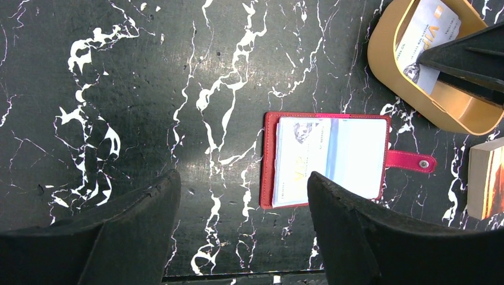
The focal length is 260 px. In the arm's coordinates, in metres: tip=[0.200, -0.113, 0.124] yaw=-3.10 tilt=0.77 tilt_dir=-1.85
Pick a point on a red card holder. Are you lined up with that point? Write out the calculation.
Red card holder: pixel (401, 160)
Where the gripper would land if it went straight down: (212, 146)
Error right in the picture ~ 0.230 m
Error up in the picture ~ -0.025 m
Picture right, in the arm's axes = (cos(yaw), sin(yaw)) = (cos(-3.10), sin(-3.10)) = (-0.999, -0.042)
Picture up, in the arm's axes = (-sin(yaw), cos(yaw)) = (0.042, -0.999)
Move = error right * picture right + error up * picture up = 0.230 * (-0.999, -0.042) + (-0.025) * (0.042, -0.999) = (-0.231, 0.015) m
Target = tip + move = (0.200, -0.113) + (-0.231, 0.015) = (-0.031, -0.098) m
Length of the move = sqrt((-0.231)**2 + 0.015**2) = 0.231 m
Lined up (within 0.02 m)? 0.231 >= 0.02, so no
